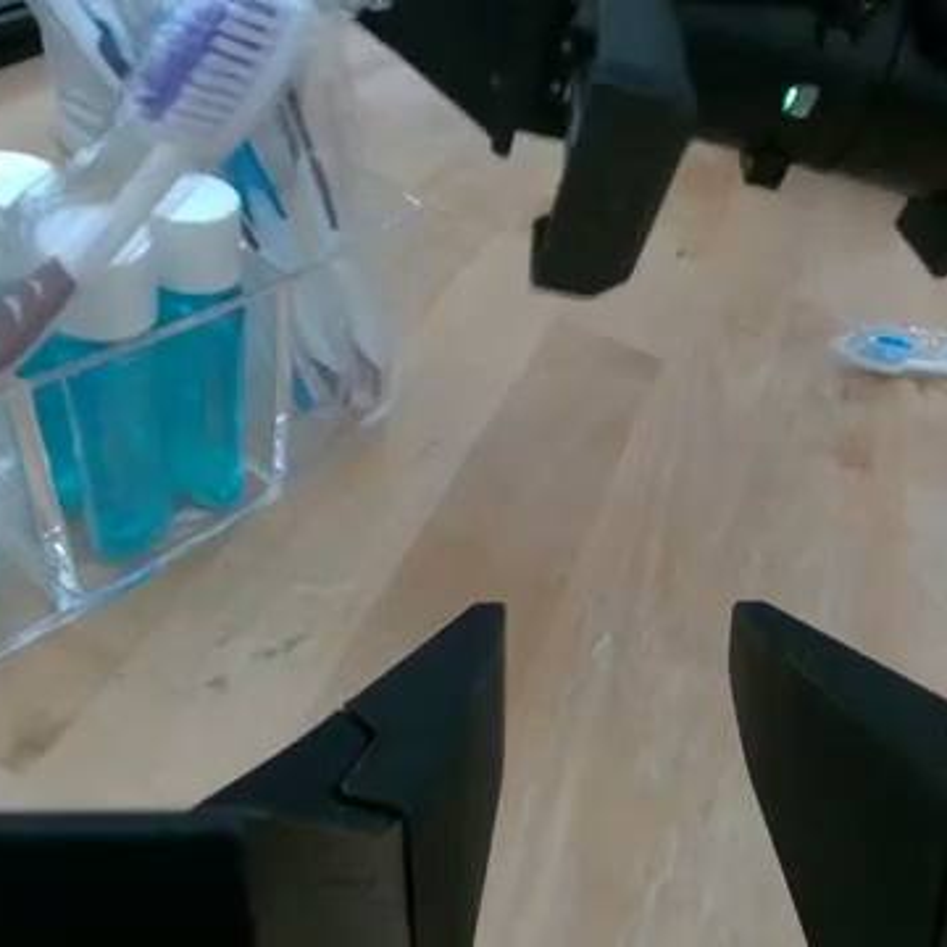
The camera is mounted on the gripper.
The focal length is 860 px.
Operator: The toothbrush at pixel <217, 69> closer than 19 cm to the fingertips?
Robot: Yes
